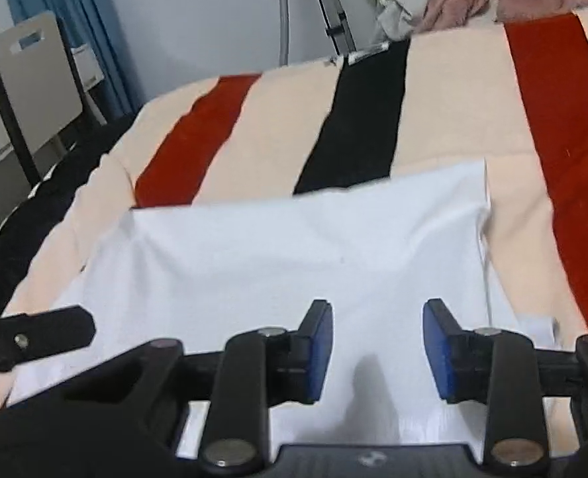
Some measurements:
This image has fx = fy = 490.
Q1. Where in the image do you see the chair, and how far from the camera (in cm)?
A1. [36, 82], 122.9 cm

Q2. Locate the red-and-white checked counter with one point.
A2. I can't find the red-and-white checked counter in this picture.

